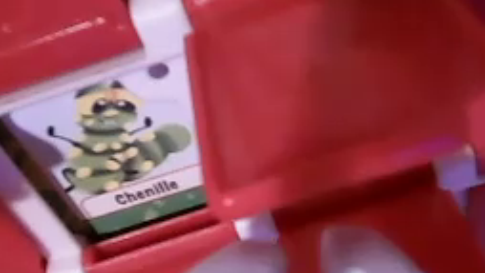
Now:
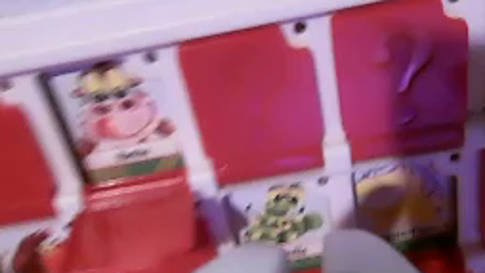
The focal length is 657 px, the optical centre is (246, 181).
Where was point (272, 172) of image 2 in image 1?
[47, 72]
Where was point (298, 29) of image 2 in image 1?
out of view
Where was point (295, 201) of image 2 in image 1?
[130, 109]
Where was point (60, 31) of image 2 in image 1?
out of view
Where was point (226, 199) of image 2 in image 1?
out of view
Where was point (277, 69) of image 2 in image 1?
out of view
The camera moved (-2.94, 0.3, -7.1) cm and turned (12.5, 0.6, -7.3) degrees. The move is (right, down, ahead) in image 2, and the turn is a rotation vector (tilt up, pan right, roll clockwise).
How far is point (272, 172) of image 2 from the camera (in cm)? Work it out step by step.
In image 1: (47, 72)
Lens distortion: small
Without the rotation = (47, 72) rotated by (-12.5, -0.6, 7.3) degrees = (49, 191)
Disparity in x = 49 - 272 = -223 px
Pixels from centre = 49 - 246 = -197 px
Depth = (focal length · move right - pixels from centre · move ahead) / disparity = (657 · (-2.94) - (-197) · (-7.1)) / (-223) = (-1931.58 - 1398.7) / (-223) = -3330.28 / (-223) = 14.9 cm
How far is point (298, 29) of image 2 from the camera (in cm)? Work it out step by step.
In image 1: out of view, so can't triangulate
Depth ≈ 13.3 cm
